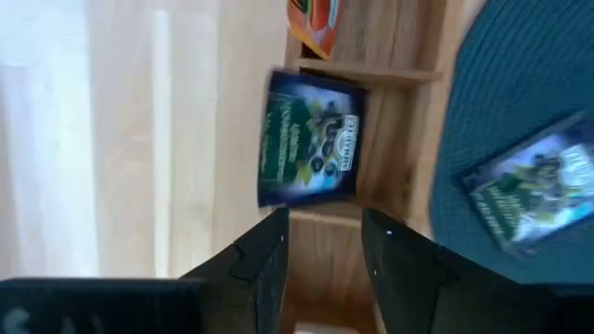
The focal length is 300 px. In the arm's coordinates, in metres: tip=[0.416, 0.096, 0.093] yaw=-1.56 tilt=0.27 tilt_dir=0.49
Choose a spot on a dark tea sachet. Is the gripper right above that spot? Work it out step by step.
Dark tea sachet: at (311, 147)
Spot straight below the gripper: (332, 191)
Error right in the picture ≈ -0.011 m
Error up in the picture ≈ 0.025 m
Picture right, in the arm's axes = (cos(yaw), sin(yaw)) = (cos(-1.56), sin(-1.56)) = (0.011, -1.000)
Picture up, in the arm's axes = (-sin(yaw), cos(yaw)) = (1.000, 0.011)
Move = error right × picture right + error up × picture up = -0.011 × (0.011, -1.000) + 0.025 × (1.000, 0.011) = (0.025, 0.011) m
Goal = tip + move = (0.416, 0.096) + (0.025, 0.011) = (0.441, 0.107) m
Distance to move = √(0.025² + 0.011²) = 0.027 m
Lined up (within 0.02 m)? 0.027 ≥ 0.02, so no
